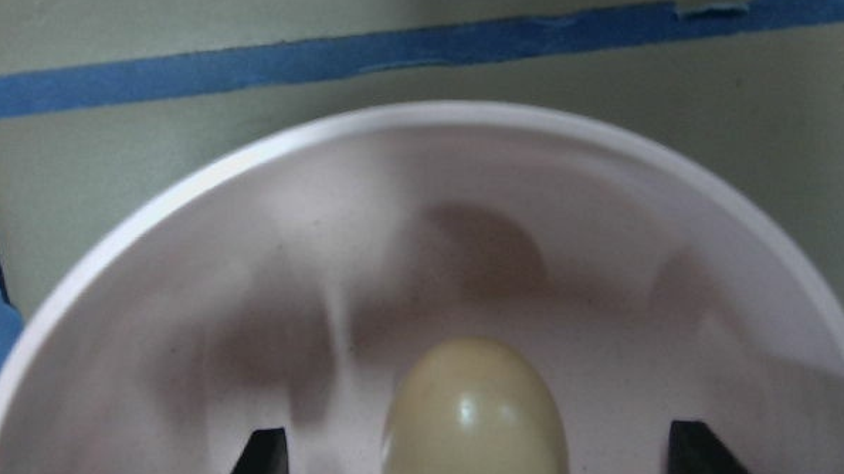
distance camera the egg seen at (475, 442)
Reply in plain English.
The photo places the egg seen at (475, 442) at a depth of 145 mm.
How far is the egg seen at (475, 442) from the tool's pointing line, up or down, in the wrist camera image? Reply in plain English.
The up/down move of the end effector in its own frame that lines it up with the egg seen at (475, 442) is 8 mm up.
